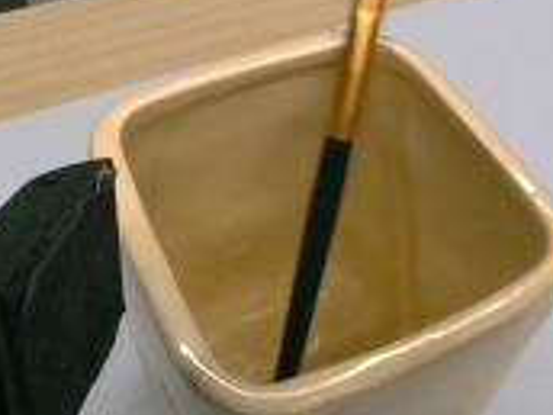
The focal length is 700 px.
Of the surface at x=319, y=156 and the surface at x=512, y=329, which is a longer way from the camera?
The surface at x=319, y=156
How distant is the surface at x=162, y=191 from the gold ferrule at x=355, y=72? A rough figure will do.
6 centimeters
What's the camera depth reading for the surface at x=345, y=323? A rough figure will do.
24 centimeters
Tell me: the gold ferrule at x=355, y=72 or the surface at x=355, y=268, which is nearer the camera?
The gold ferrule at x=355, y=72
Distance, the surface at x=319, y=156 to the surface at x=512, y=329? A rough figure will do.
8 centimeters
depth of the surface at x=265, y=323
A rough figure will do.
23 centimeters
The surface at x=194, y=139 is how far from the camera? A rough figure will do.
17 centimeters
